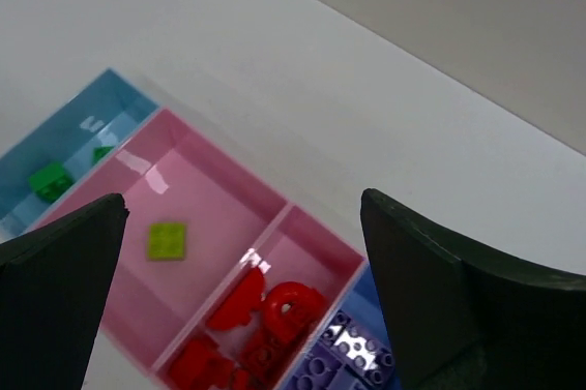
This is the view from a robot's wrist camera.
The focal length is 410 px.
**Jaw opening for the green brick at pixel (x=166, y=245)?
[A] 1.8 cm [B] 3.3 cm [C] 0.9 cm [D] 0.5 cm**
B

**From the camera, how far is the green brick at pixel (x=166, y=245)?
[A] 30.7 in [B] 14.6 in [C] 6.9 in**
B

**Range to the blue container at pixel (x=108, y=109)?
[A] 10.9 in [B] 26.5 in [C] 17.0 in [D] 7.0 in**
C

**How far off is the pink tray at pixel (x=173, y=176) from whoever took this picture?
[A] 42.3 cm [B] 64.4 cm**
A

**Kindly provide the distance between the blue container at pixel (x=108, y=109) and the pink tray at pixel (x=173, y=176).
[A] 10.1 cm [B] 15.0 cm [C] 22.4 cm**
A

